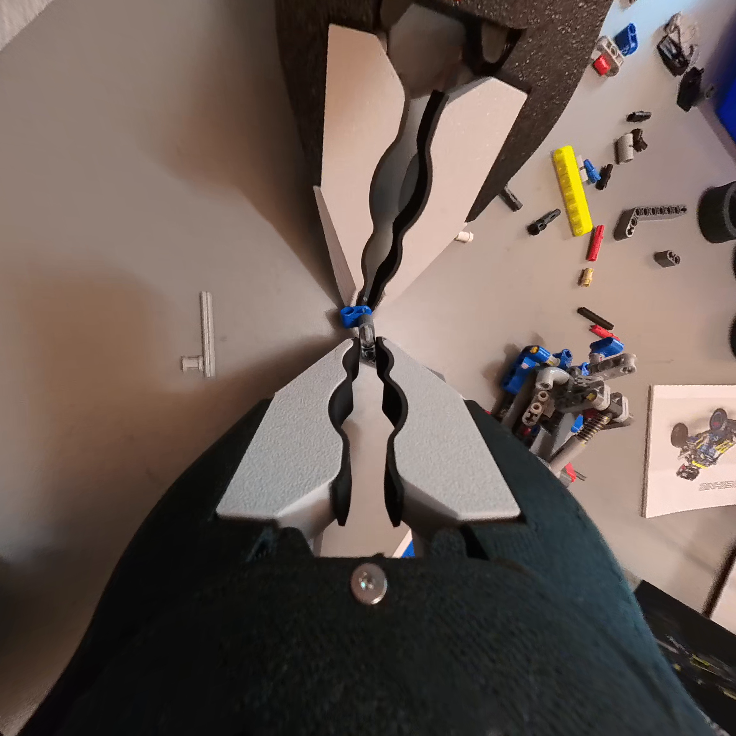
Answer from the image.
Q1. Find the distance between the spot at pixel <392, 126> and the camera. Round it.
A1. 10cm

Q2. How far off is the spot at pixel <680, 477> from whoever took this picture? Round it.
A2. 25cm

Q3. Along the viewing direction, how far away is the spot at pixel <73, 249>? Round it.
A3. 13cm

